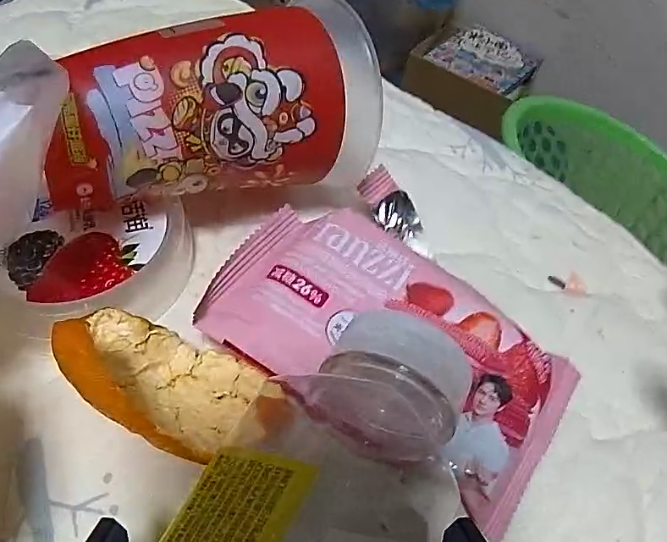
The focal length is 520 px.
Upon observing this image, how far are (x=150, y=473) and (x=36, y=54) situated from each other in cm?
13.9

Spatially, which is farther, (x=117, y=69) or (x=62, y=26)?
(x=62, y=26)

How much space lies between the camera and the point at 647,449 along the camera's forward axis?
0.183 m

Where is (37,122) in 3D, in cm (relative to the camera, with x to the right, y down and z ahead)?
(-7.4, -4.3, 11.7)

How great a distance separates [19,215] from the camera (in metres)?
0.115

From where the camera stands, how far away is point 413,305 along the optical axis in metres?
0.173

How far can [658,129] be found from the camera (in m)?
0.879

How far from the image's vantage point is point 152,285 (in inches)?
7.08

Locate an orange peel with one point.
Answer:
[157, 384]

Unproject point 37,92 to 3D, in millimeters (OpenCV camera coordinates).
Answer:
(-75, -52, 118)

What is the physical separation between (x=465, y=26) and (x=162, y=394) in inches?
43.65

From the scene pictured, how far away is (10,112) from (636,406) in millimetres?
249

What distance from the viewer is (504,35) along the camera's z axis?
99.8 centimetres

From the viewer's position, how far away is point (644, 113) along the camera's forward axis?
2.896 ft

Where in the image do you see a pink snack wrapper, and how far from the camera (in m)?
(279,293), 0.169 m

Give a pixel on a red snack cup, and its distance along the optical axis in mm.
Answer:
(217,113), 163 mm

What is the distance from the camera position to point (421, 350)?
141 mm

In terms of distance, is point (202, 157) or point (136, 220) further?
point (136, 220)

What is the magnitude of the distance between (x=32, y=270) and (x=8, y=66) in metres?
0.075

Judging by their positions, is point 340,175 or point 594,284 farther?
point 594,284
